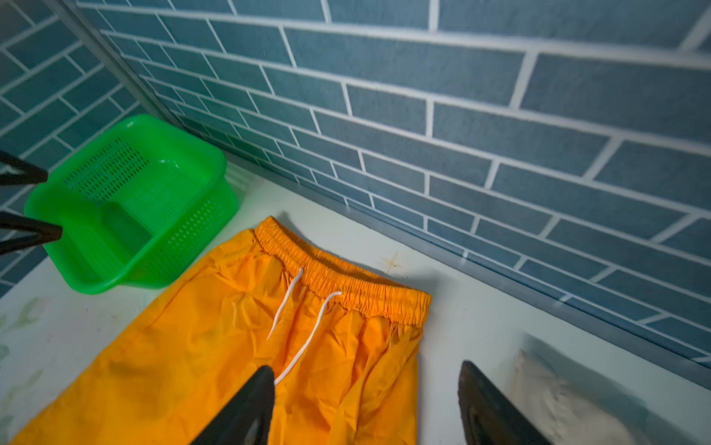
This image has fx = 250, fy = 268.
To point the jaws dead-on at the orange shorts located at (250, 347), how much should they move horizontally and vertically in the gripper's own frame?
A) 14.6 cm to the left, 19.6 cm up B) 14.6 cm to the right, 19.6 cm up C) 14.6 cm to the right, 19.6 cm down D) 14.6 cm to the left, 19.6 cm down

D

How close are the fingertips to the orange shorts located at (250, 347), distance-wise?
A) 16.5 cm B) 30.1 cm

B

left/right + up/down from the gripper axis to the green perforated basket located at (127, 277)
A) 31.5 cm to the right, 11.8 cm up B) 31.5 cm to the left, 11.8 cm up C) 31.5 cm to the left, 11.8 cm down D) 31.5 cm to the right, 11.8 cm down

C

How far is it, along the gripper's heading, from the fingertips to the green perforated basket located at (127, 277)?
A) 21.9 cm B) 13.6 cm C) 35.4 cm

A

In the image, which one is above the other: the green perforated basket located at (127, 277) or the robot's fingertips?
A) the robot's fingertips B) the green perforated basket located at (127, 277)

B

